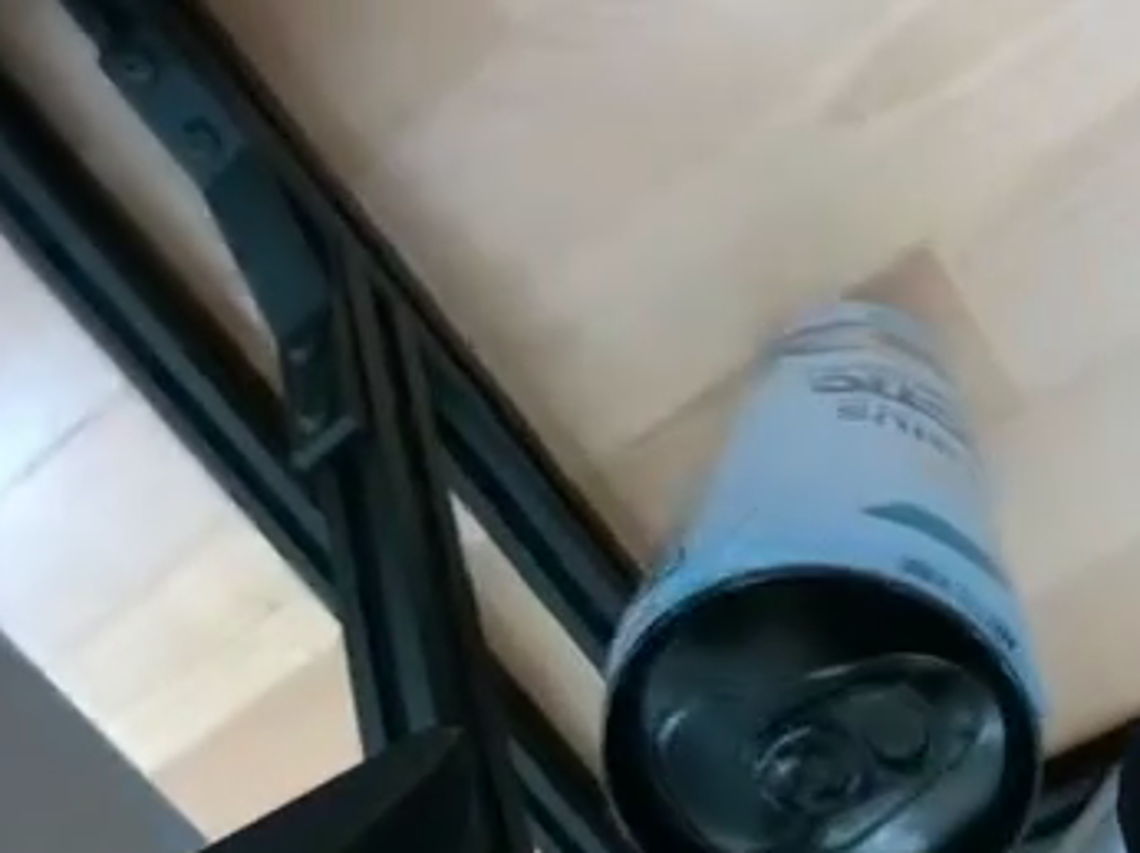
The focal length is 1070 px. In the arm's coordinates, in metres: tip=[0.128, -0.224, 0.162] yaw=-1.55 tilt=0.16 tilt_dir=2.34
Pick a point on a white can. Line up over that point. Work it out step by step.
White can: at (841, 653)
Going straight down, the gripper lands at: (794, 650)
Error right in the image ≈ 0.006 m
Error up in the image ≈ 0.000 m
Image right, in the arm's axes = (cos(yaw), sin(yaw)) = (cos(-1.55), sin(-1.55)) = (0.021, -1.000)
Image up, in the arm's axes = (-sin(yaw), cos(yaw)) = (1.000, 0.021)
Move = error right * image right + error up * image up = 0.006 * (0.021, -1.000) + 0.000 * (1.000, 0.021) = (0.000, -0.006) m
New position = tip + move = (0.128, -0.224) + (0.000, -0.006) = (0.128, -0.230) m
Length of the move = sqrt(0.000^2 + (-0.006)^2) = 0.006 m
Lined up already (within 0.02 m)? 0.006 < 0.02, so yes
